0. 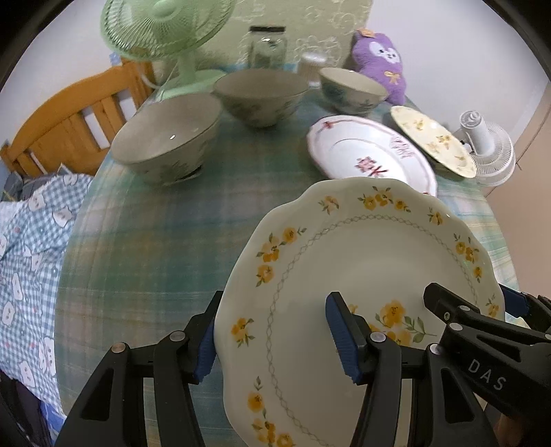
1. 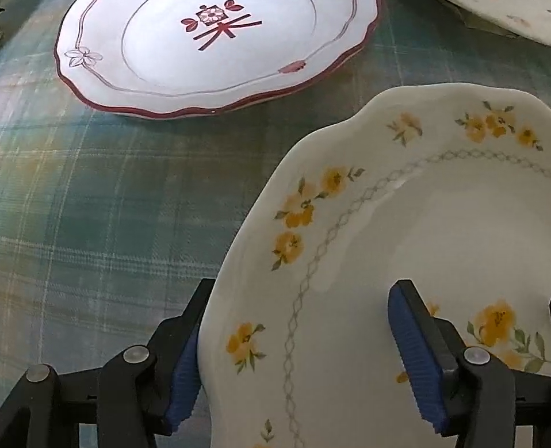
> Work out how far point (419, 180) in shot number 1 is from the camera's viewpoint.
130 millimeters
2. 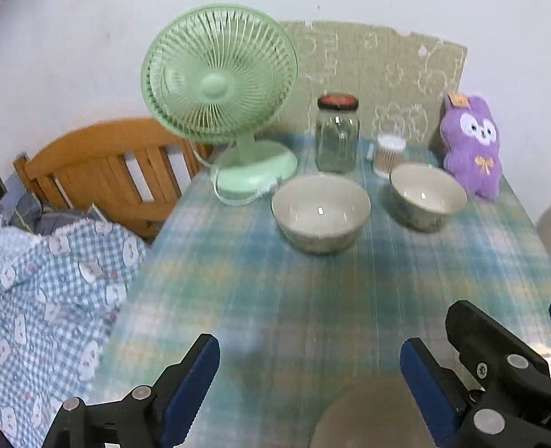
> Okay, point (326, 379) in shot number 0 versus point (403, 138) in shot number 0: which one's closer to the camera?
point (326, 379) in shot number 0
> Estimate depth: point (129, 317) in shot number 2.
319 millimeters
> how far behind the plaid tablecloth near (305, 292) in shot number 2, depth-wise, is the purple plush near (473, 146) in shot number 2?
74 millimeters
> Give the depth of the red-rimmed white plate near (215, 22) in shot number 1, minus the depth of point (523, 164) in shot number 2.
-298 millimeters
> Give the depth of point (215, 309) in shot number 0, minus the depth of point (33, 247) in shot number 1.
-44 millimeters
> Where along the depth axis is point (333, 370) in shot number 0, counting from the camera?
107 millimeters
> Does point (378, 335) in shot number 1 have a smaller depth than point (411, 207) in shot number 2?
yes
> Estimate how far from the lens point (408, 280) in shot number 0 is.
133 millimeters
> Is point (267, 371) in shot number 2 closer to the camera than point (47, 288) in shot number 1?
no
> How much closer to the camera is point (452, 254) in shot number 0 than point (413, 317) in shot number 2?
149 millimeters
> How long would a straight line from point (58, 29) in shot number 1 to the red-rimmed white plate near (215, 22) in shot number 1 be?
131 millimeters
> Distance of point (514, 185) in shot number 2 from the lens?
525 millimeters
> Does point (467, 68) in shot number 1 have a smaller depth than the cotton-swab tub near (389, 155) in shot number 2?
yes
